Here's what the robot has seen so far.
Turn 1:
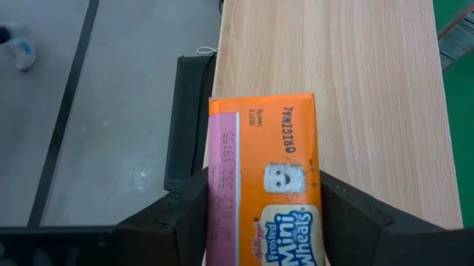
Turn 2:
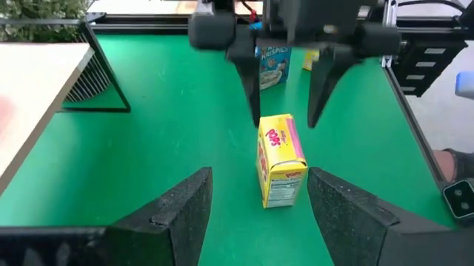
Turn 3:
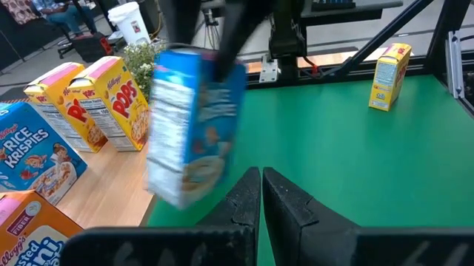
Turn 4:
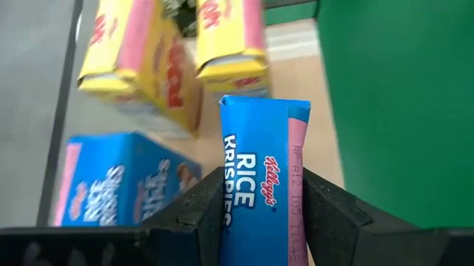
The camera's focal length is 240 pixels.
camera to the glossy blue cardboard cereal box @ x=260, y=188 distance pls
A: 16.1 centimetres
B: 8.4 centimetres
B
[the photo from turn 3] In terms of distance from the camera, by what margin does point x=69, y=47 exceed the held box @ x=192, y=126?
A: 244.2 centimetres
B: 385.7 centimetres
B
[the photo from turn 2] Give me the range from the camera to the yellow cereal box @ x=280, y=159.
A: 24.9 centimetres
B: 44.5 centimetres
A
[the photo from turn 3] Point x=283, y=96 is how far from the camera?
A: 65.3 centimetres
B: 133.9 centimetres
A
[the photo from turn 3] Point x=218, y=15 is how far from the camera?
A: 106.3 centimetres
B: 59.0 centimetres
A
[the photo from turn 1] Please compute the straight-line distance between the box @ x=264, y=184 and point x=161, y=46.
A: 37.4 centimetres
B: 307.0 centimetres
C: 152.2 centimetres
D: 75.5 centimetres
C
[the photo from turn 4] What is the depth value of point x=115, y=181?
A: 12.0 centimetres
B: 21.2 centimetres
A
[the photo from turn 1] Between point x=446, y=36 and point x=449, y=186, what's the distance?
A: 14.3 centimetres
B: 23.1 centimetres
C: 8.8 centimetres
B
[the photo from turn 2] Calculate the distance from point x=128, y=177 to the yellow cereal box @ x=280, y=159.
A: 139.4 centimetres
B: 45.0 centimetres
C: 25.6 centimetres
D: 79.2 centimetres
C
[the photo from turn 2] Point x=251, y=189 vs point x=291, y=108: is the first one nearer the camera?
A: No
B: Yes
B
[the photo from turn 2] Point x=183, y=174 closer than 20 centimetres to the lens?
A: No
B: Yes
A
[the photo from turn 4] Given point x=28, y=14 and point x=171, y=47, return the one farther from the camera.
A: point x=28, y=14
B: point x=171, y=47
A
